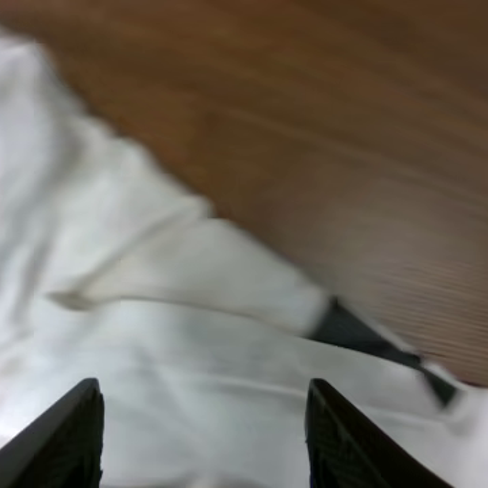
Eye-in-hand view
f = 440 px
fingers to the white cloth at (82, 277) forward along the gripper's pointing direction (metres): 0.059
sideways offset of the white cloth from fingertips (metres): 0.042 left
